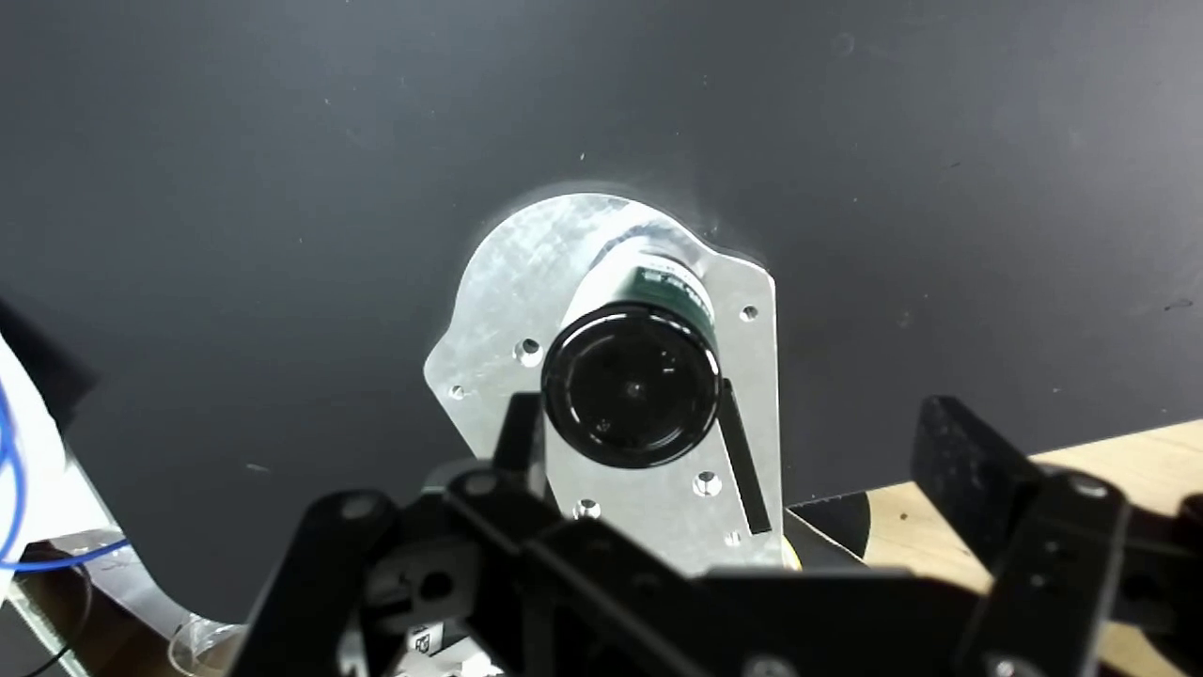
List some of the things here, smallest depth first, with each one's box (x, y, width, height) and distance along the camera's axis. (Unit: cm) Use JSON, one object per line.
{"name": "bottle with black cap", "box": [542, 241, 180, 227], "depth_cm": 23.0}
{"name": "silver metal plate", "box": [424, 194, 358, 381], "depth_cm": 34.8}

